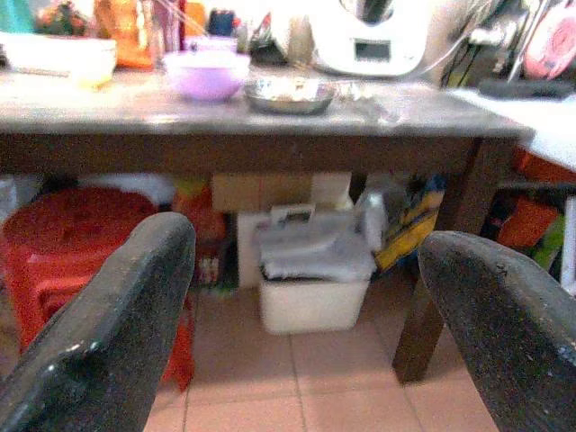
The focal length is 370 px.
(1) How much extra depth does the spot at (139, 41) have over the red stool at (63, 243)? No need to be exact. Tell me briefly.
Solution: Approximately 17cm.
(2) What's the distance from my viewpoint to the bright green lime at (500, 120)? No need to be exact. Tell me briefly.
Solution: I can't answer that: there isn't a bright green lime in the photo.
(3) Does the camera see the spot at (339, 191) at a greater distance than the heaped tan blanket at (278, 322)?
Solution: I'd need a view that shows the heaped tan blanket, and this one doesn't.
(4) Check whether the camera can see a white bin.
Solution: yes
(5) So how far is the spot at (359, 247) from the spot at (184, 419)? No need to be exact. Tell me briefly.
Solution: Estimated: 66cm.
